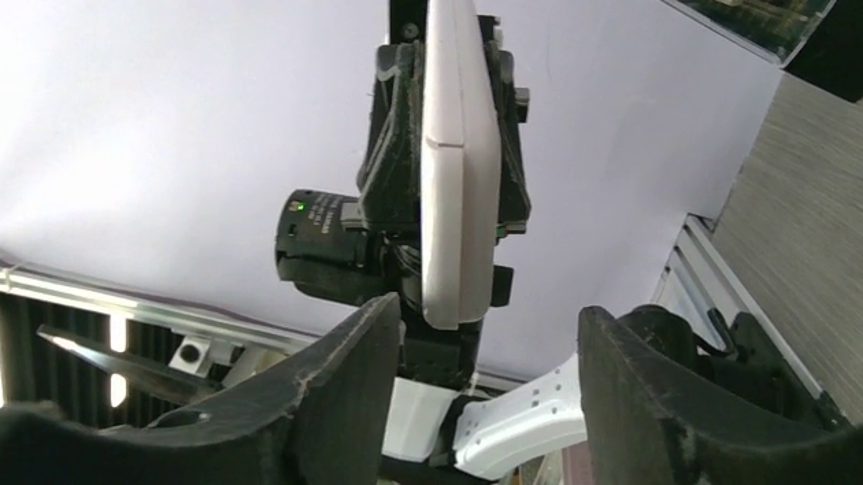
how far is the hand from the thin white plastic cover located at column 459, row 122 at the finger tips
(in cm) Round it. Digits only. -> 5
